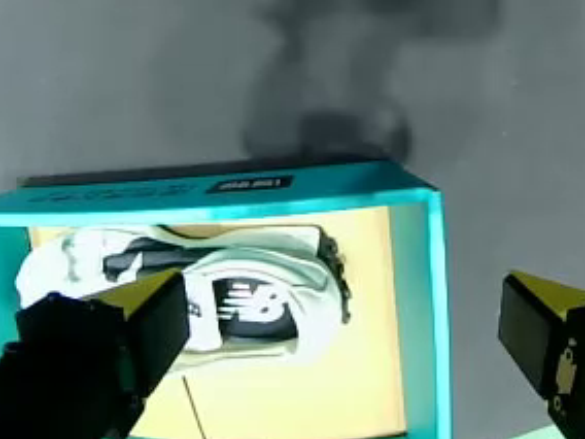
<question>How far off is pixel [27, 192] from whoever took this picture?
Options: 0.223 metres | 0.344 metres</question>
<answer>0.344 metres</answer>
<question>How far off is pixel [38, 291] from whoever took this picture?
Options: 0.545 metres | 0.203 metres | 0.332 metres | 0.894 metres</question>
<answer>0.332 metres</answer>
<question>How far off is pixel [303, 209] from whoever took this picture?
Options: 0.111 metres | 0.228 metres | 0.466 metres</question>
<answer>0.228 metres</answer>
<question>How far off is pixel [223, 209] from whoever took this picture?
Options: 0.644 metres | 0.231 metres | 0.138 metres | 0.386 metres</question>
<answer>0.231 metres</answer>
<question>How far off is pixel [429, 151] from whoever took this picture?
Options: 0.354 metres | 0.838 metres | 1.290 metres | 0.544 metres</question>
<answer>0.354 metres</answer>
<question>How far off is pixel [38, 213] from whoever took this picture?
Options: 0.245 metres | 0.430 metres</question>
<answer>0.245 metres</answer>
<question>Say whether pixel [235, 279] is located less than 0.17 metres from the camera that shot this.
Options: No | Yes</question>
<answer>No</answer>
